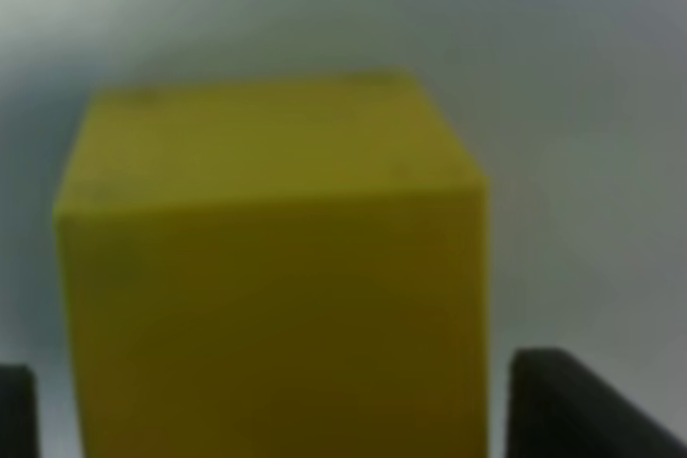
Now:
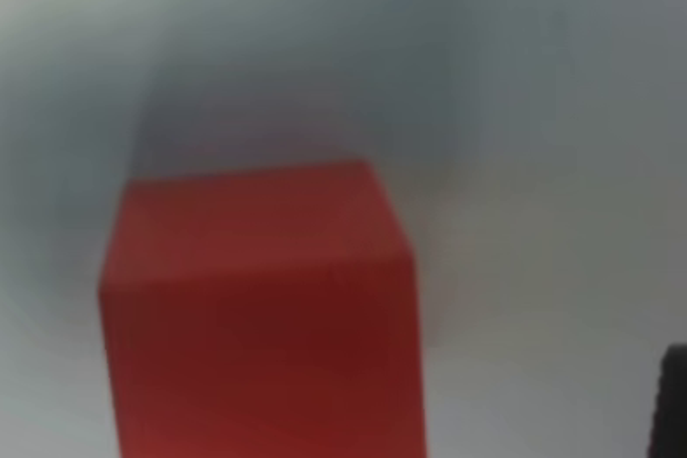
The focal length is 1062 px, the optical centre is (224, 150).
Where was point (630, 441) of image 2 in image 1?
out of view
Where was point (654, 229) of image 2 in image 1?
out of view
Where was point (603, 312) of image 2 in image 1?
out of view
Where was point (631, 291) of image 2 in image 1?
out of view
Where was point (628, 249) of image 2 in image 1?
out of view
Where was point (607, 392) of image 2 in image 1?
out of view
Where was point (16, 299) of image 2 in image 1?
out of view
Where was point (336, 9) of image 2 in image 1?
out of view
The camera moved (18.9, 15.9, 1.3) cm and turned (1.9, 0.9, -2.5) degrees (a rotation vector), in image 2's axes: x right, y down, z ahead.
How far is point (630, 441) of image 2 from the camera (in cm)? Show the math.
Match in image 1: out of view, so can't triangulate
Depth: about 18.1 cm
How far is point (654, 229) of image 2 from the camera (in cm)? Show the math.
Match in image 1: out of view, so can't triangulate
Depth: about 17.1 cm
